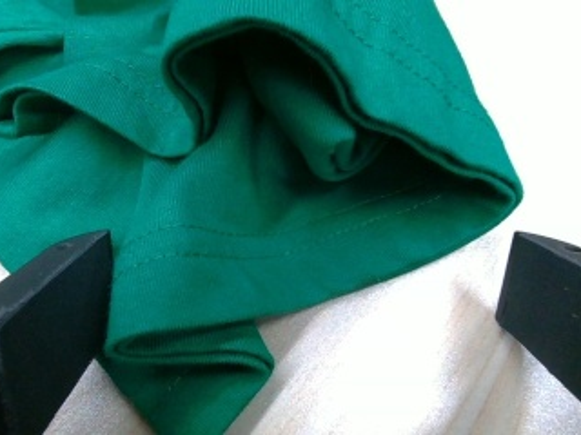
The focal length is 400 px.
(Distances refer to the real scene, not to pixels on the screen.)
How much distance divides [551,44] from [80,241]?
16.6 cm

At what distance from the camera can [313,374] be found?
0.09 m

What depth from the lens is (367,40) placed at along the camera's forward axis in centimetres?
7.2

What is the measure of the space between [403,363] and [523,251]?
0.04 metres

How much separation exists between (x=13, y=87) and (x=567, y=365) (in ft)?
0.43

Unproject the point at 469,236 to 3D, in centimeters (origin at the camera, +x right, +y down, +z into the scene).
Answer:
(4.0, 0.4, 9.0)

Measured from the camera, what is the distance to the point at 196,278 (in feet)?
0.24

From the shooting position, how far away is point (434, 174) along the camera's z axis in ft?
0.30

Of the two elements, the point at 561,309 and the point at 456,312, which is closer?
the point at 561,309

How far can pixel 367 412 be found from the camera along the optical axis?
8.8 cm

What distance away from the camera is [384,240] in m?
0.09

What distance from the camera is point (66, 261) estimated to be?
0.07 metres

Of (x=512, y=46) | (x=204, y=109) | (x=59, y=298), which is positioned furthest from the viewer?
(x=512, y=46)

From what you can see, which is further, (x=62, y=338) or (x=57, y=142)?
(x=57, y=142)

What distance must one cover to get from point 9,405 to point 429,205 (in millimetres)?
85

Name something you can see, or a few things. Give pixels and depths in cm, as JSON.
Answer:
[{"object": "stitched hem", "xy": [396, 127], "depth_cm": 7.2}]

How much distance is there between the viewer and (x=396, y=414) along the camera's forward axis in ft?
0.29

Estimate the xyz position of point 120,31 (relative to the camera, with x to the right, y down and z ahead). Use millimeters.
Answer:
(-51, -56, 116)
